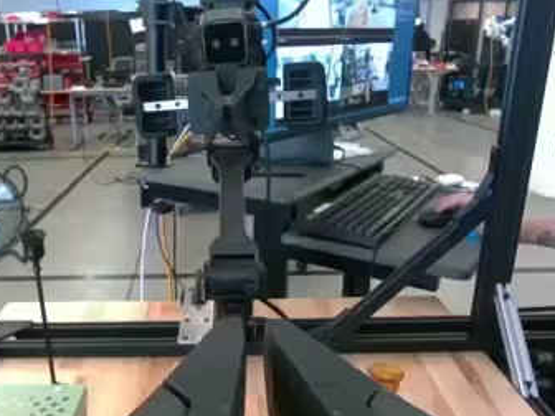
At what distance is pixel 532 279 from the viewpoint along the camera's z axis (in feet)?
10.250

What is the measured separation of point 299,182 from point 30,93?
16.135ft

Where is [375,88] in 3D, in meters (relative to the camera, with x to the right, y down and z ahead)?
(0.234, -0.290, 1.375)

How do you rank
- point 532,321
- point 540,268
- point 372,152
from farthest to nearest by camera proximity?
point 540,268, point 372,152, point 532,321

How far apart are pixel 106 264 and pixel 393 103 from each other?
2.216 meters

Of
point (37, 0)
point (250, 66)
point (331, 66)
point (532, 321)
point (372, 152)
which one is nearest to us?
point (250, 66)

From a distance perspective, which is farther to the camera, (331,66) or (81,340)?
(331,66)

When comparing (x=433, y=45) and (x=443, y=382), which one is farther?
(x=433, y=45)

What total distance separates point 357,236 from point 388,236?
7.5 centimetres

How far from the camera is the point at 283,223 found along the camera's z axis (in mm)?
1063

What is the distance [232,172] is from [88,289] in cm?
229.7

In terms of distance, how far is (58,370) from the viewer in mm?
705

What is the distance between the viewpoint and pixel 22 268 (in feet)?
10.002

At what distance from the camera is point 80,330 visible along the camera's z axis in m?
0.777

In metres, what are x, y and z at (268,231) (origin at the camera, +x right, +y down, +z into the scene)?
(-0.021, 0.049, 1.070)

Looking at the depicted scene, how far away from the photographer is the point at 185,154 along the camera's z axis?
4.433 feet

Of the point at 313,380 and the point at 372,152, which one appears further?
the point at 372,152

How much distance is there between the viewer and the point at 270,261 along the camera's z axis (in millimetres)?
1085

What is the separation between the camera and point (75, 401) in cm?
43.8

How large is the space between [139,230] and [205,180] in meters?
2.666

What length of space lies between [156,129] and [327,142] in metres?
0.794

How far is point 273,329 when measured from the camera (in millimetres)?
101

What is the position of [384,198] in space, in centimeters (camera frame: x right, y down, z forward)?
(22.5, -1.7, 120.0)
